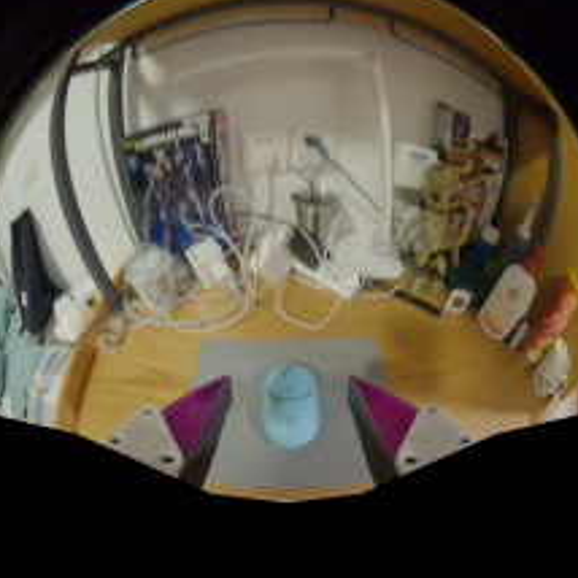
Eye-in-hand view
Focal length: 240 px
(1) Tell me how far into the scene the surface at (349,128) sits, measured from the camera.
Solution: 35.8 centimetres.
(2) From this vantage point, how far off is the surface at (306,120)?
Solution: 35.1 centimetres.
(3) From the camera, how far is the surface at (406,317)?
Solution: 36.9 centimetres.
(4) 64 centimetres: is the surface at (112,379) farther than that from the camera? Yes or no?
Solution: No.
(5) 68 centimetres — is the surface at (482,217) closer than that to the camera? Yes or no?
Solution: Yes.
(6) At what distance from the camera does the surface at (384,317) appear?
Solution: 37.1 centimetres.
